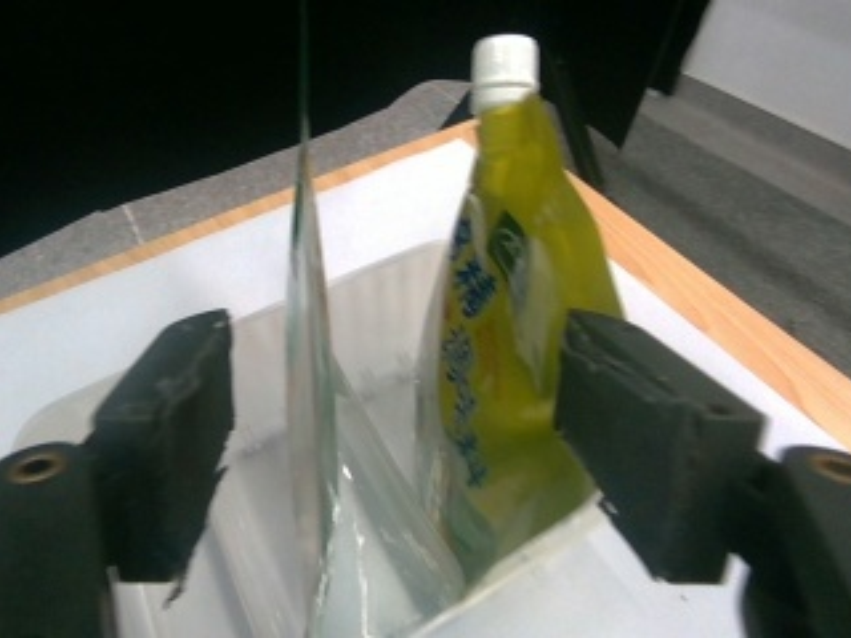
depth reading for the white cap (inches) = 7
